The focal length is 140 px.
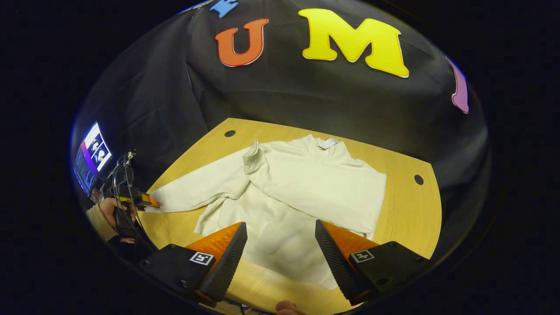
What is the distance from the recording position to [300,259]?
9.14 inches

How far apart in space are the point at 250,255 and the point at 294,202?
18.8 centimetres

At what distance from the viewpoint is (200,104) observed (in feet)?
2.43

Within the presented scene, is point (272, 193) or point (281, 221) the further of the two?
point (272, 193)

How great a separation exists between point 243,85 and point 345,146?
542mm

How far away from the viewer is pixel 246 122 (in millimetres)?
688

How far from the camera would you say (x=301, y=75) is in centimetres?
41.7

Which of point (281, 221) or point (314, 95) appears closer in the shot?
point (281, 221)

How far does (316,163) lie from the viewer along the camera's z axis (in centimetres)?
44.6

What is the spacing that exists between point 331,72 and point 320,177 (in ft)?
1.32

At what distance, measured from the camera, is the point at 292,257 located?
0.24m

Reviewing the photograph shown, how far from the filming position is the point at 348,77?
352 mm

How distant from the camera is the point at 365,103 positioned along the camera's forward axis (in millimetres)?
394

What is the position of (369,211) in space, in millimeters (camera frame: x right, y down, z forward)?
(236, 151, 296)

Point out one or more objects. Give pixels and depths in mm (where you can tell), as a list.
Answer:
- wooden worktop (407, 218)
- cream sweater (288, 192): 370 mm

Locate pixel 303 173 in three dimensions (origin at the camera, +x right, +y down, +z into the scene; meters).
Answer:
(0.069, 0.044, 0.417)

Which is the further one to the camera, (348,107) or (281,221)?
(348,107)

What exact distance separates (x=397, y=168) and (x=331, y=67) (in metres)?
0.48
